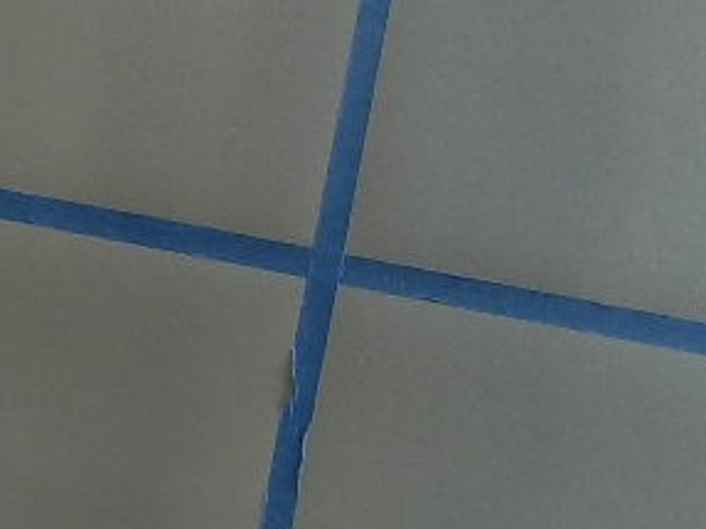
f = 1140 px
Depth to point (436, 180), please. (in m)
0.376 m
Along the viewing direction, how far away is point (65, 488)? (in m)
0.358 m
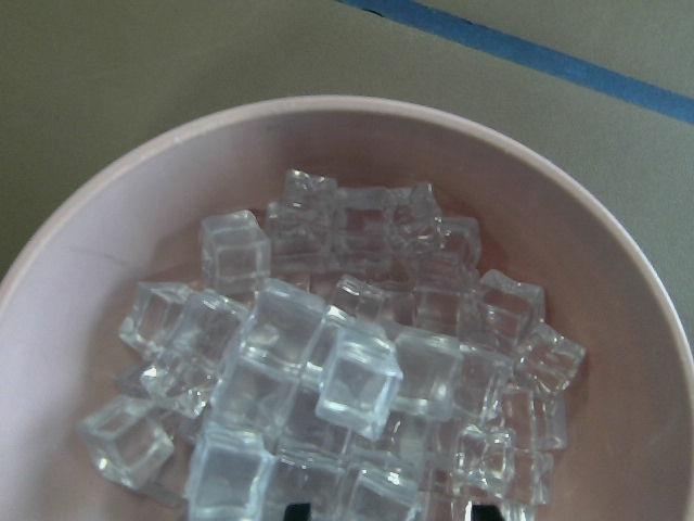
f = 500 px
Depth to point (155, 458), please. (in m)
0.178 m
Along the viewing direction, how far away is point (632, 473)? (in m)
0.156 m
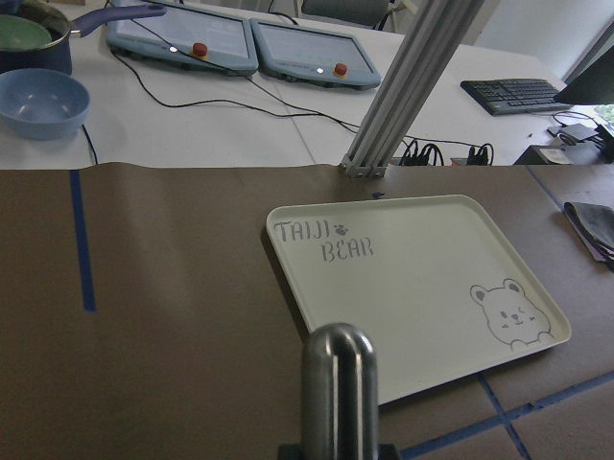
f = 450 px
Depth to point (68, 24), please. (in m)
0.708 m
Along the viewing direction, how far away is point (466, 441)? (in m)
0.464 m
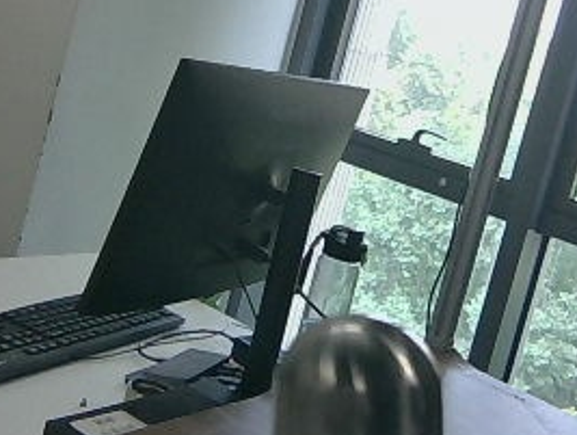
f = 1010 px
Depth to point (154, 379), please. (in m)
1.338 m
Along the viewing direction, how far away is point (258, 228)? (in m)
1.413 m
